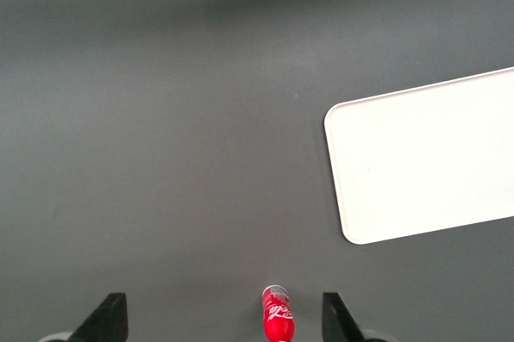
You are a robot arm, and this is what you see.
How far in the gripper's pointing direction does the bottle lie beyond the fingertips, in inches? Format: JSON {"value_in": 13.7}
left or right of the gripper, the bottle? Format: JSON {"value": "right"}
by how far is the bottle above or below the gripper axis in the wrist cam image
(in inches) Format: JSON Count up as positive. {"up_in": -8.6}
